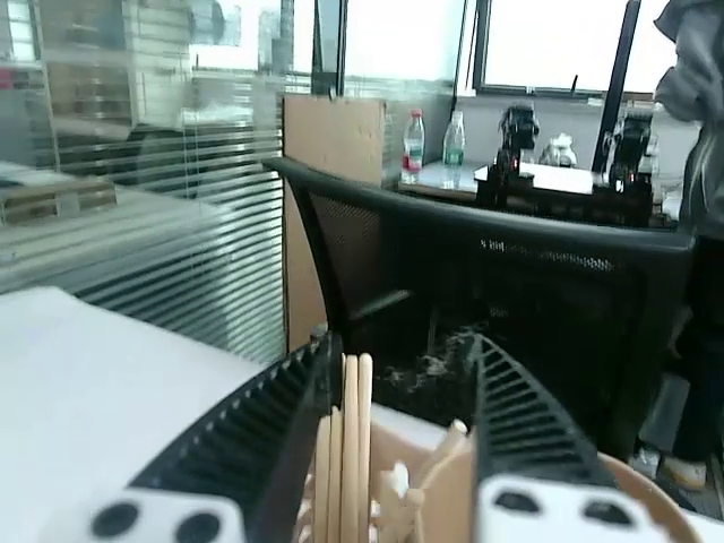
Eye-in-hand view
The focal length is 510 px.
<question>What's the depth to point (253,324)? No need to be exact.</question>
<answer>118 centimetres</answer>
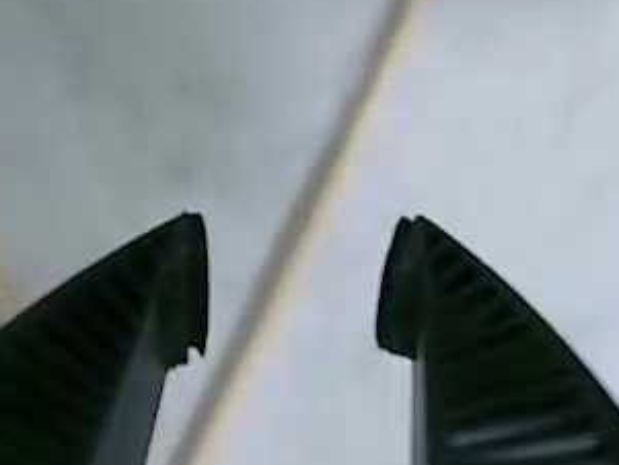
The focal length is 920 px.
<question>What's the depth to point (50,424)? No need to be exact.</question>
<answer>9 centimetres</answer>
